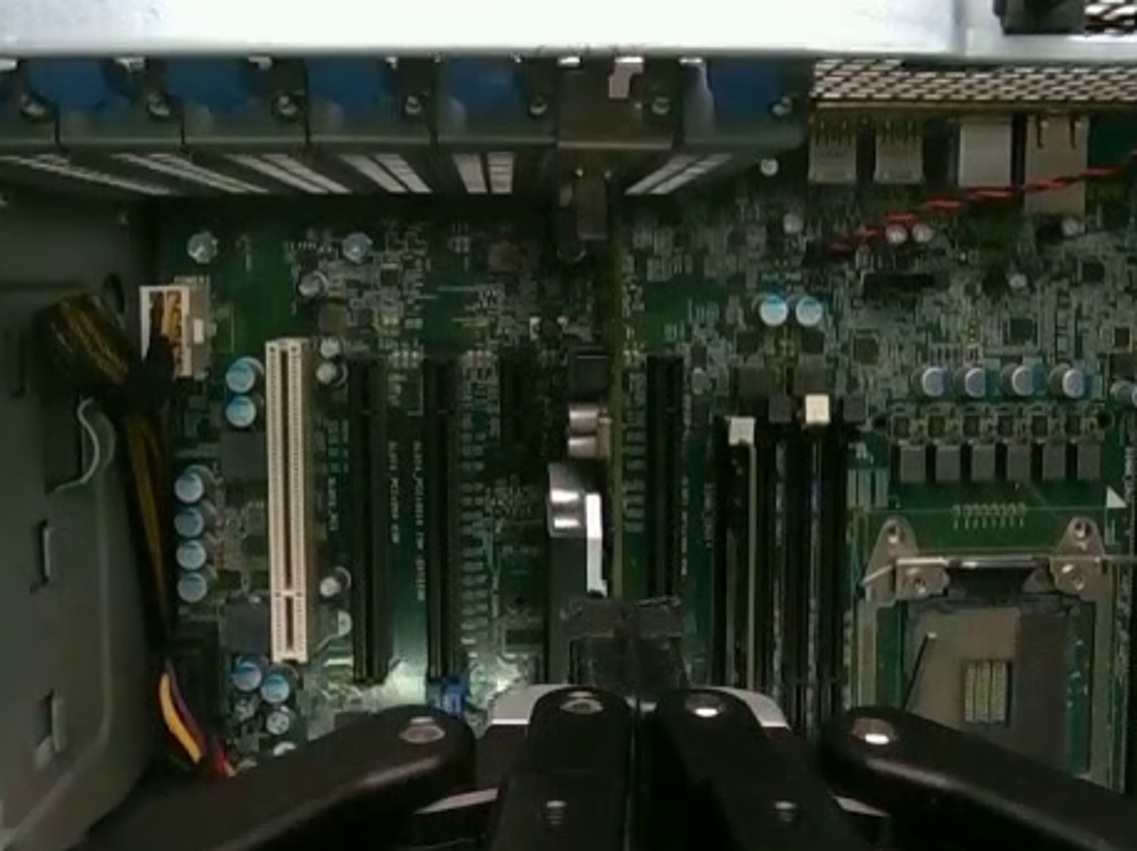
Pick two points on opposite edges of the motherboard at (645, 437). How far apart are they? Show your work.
Real span ≈ 27.4 cm
Edge pixels: (172, 426), (1134, 450)
Span in the image = √((1134 - 172)² + (450 - 426)²) = 962 px
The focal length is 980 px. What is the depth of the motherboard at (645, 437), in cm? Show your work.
Depth = focal length × real span / span in the image = 980 × 27.4 / 962 = 27.9 cm
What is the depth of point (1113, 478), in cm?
28.4
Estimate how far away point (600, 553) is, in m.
0.268
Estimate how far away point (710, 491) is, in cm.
27.7
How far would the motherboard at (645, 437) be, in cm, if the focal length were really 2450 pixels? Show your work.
Depth = focal length × real span / span in the image = 2450 × 27.4 / 962 = 69.8 cm
